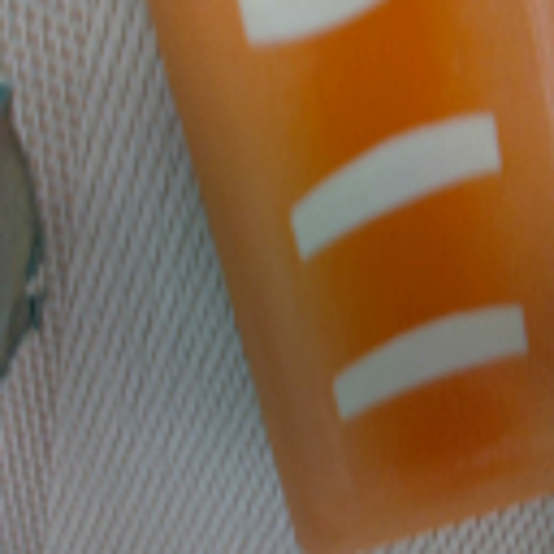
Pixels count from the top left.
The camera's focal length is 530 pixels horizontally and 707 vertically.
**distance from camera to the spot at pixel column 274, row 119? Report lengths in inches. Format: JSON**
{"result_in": 2.5}

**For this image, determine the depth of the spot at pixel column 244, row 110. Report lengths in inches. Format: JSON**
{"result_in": 2.5}

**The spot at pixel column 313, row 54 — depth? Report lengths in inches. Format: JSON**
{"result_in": 2.4}

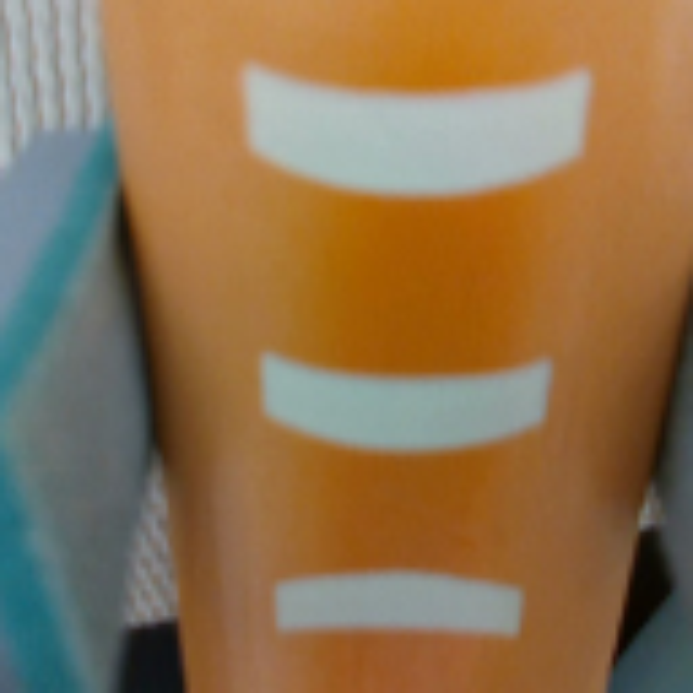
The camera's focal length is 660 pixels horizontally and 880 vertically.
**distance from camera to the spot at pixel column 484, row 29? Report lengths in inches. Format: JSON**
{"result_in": 1.7}

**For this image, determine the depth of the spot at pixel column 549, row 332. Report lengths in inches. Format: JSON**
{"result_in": 2.1}

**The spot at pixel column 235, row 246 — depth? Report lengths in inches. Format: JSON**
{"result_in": 2.0}

